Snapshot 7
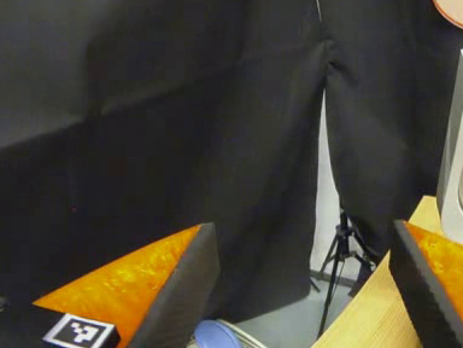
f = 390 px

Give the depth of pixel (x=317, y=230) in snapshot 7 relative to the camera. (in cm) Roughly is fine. ~131 cm
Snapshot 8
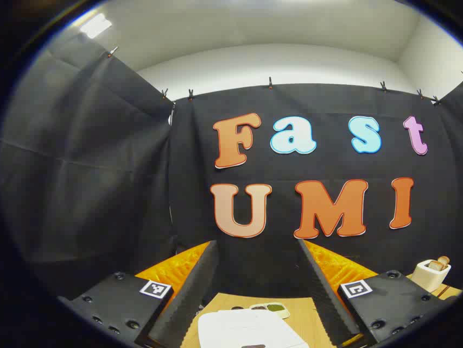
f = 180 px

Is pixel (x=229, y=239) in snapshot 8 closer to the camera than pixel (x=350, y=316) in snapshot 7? no
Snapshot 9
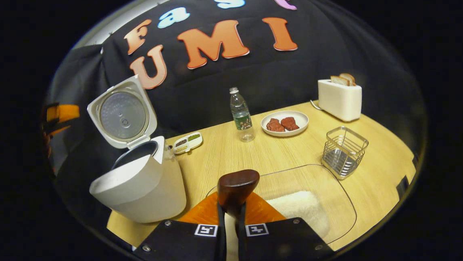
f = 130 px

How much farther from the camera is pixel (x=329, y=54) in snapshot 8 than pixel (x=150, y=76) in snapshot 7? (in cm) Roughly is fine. 82 cm
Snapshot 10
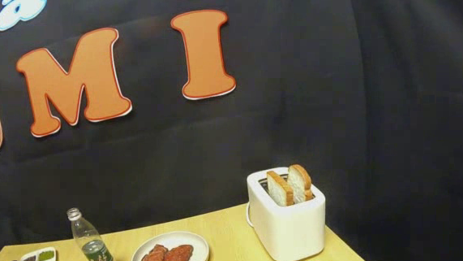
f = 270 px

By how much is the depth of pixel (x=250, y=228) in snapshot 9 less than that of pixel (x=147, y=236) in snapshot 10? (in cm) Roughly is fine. 62 cm
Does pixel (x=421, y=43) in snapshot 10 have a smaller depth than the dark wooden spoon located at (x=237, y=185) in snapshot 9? no
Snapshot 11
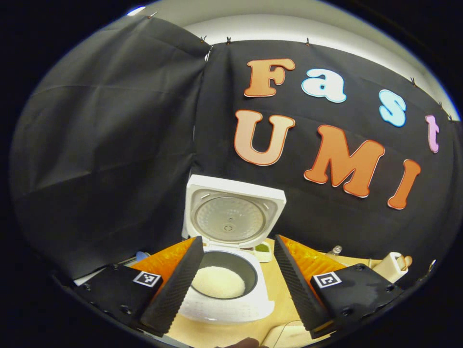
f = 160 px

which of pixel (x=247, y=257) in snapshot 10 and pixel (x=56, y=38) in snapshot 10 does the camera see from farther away pixel (x=56, y=38) in snapshot 10
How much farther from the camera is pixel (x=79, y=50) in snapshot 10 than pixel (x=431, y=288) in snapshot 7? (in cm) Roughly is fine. 55 cm
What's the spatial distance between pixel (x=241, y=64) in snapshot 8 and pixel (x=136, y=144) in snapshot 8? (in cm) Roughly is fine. ~154 cm
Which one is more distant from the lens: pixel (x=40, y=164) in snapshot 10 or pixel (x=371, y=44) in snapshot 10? pixel (x=371, y=44) in snapshot 10
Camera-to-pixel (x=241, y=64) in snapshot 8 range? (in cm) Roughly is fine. ~159 cm
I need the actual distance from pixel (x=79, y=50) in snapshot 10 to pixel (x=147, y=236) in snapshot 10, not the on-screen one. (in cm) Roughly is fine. ~66 cm
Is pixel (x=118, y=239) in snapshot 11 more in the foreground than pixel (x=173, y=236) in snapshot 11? yes
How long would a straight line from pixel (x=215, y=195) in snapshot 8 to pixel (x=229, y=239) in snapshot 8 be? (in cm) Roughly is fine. ~27 cm
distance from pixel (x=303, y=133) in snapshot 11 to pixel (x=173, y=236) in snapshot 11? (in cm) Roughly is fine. ~126 cm
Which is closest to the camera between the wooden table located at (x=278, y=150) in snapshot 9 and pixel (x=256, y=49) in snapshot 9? the wooden table located at (x=278, y=150) in snapshot 9
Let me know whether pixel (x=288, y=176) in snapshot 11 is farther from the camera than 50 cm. yes
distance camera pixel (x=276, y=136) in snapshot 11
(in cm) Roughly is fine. ~72 cm
